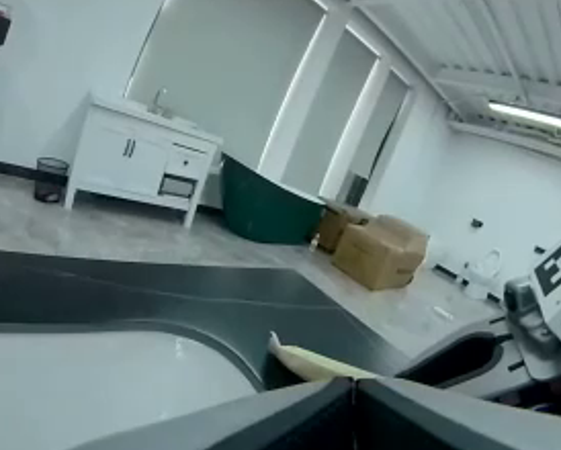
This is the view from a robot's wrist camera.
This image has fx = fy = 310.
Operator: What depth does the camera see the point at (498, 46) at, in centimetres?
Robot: Approximately 256.9cm.
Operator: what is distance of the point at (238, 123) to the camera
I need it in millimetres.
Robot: Approximately 3246mm.
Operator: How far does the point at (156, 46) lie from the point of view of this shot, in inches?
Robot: Approximately 99.9in.
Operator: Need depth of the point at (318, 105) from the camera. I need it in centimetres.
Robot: Approximately 361.3cm.
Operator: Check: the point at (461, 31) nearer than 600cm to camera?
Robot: Yes.
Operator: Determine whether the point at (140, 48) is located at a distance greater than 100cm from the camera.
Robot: Yes.
